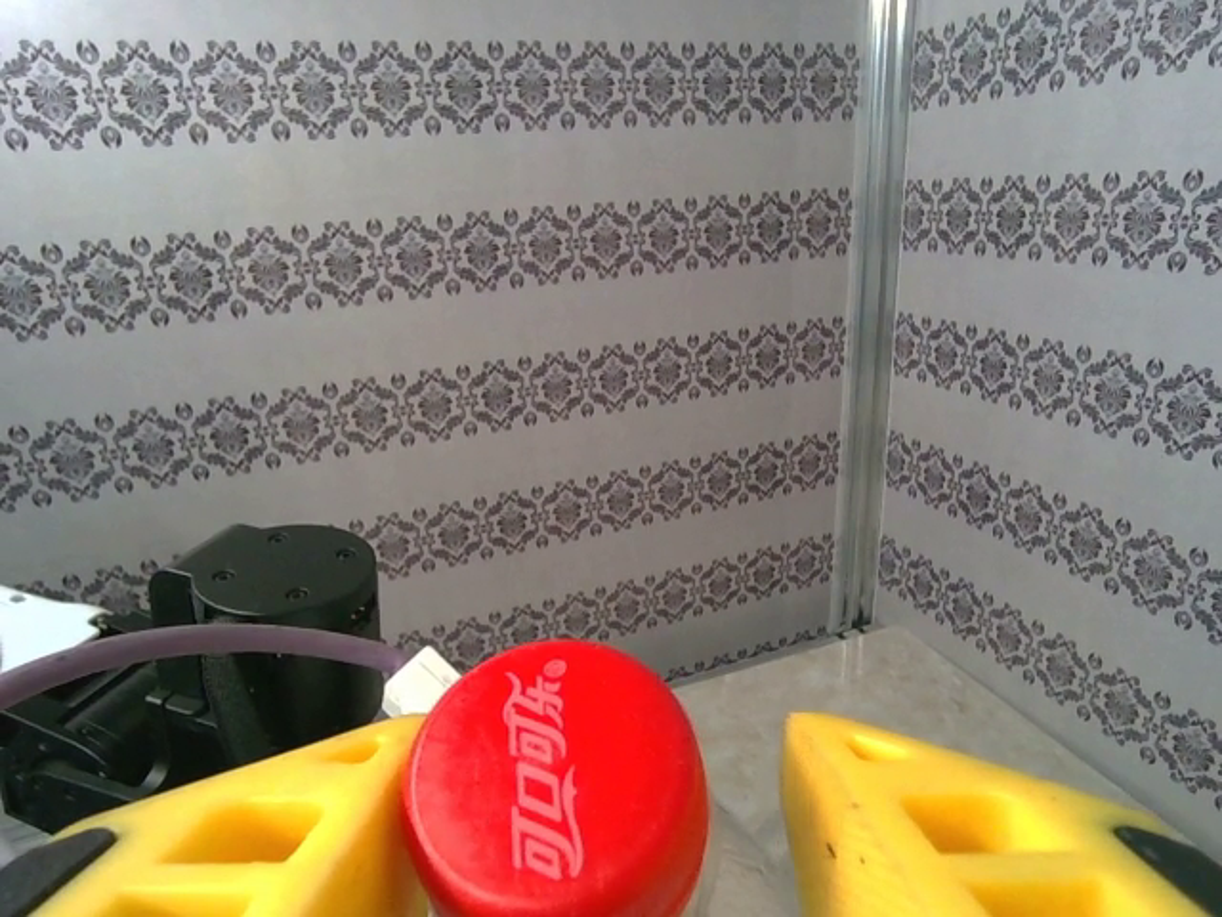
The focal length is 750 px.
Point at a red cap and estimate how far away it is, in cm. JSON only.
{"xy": [558, 797], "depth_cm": 7.1}
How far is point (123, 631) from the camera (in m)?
0.300
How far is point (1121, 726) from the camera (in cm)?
64.9
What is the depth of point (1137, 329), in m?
0.579
